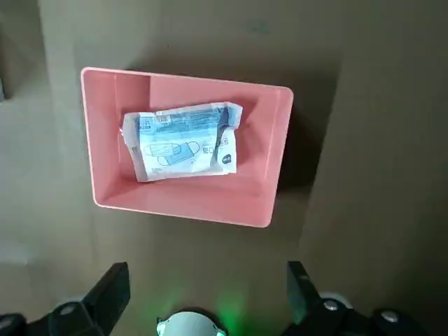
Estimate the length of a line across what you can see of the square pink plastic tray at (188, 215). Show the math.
Physical size: about 25.2 cm
Opposite edges: (173, 216), (188, 77)
Size in pixels = sqrt((188 - 173)^2 + (216 - 77)^2) = 140 px
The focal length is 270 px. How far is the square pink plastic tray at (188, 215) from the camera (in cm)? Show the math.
Distance = focal length * physical size / size in pixels = 270 * 25.2 / 140 = 48.6 cm
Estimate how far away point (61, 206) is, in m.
0.624
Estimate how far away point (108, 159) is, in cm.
50.8
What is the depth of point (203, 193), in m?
0.551
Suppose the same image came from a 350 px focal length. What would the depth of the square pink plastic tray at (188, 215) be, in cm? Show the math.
Distance = focal length * physical size / size in pixels = 350 * 25.2 / 140 = 63.0 cm
